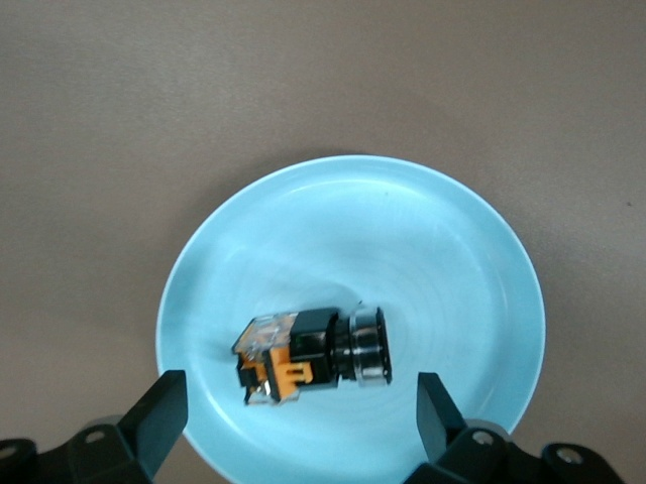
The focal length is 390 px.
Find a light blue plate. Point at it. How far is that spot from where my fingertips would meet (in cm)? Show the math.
Where the fingertips would meet: pixel (301, 394), depth ≈ 16.4 cm
Light blue plate: pixel (339, 231), depth ≈ 19.1 cm
Ahead = object depth - fingertip depth = 19.1 - 16.4 = 2.7 cm
Right of the fingertips ≈ 1.7 cm
Down from the fingertips ≈ -7.0 cm
Straight-line distance = √(ahead² + right² + down²) = √(2.7² + 1.7² + (-7.0)²) = 7.7 cm
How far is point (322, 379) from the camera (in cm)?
16.9
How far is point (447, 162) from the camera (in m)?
0.192
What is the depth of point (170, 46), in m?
0.176
